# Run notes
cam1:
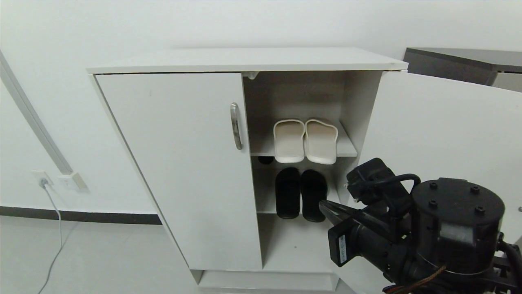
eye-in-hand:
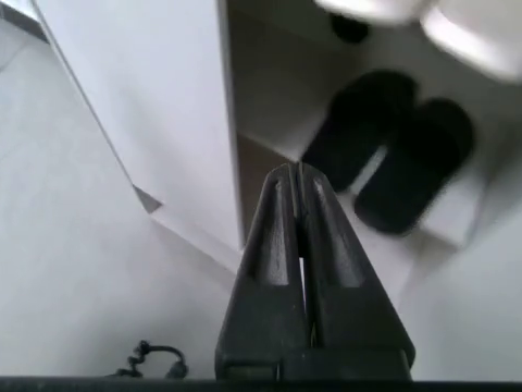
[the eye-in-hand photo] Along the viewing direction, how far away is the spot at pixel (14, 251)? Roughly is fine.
Approximately 0.73 m
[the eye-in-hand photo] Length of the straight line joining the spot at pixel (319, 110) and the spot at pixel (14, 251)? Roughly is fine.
Approximately 0.68 m
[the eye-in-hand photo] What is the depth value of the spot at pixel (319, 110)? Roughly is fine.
Approximately 0.44 m
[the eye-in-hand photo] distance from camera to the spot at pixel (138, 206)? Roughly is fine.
Approximately 0.77 m
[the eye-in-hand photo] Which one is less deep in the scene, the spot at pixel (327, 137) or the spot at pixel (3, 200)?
The spot at pixel (327, 137)
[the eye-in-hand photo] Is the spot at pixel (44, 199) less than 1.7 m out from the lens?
Yes
